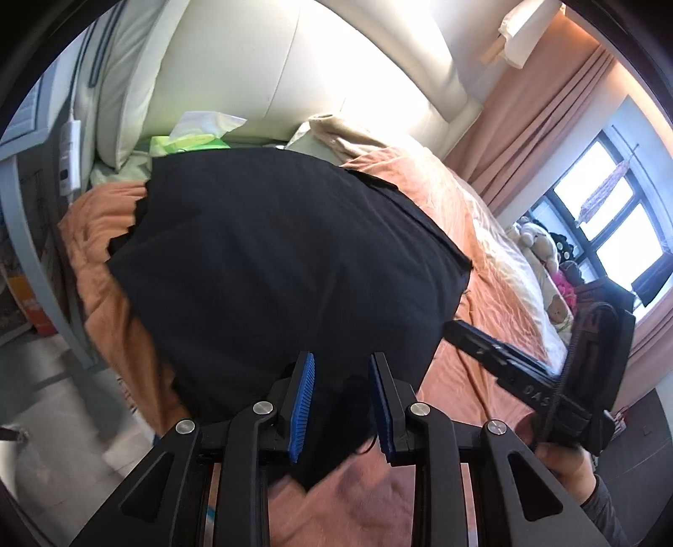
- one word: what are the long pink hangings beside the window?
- Curtains
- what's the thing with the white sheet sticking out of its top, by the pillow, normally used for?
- It holds tissues so you can pull them out one at a time.
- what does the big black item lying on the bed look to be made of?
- Woven fabric
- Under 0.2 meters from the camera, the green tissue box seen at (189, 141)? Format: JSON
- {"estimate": false}
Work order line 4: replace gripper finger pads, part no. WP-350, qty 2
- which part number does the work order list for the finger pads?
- The work order lists part number WP-350 for the finger pads.
